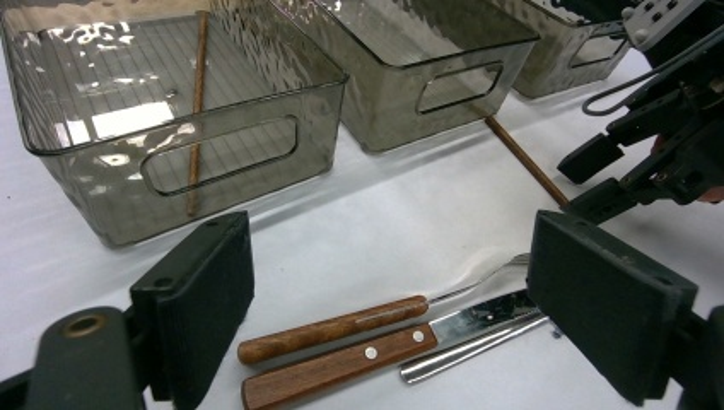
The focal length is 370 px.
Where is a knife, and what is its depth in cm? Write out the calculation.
Location: (272, 388)
Opposite edges: (382, 335), (392, 362)
Apparent span = sqrt((392 - 382)^2 + (362 - 335)^2) = 29 px
True span ≈ 1.4 cm
Depth = focal length * true span / apparent span = 370 * 1.4 / 29 = 17.9 cm
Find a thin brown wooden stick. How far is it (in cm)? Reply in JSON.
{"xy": [192, 200], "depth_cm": 21.1}
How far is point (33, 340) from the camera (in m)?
0.17
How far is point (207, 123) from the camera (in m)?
0.18
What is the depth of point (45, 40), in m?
0.32
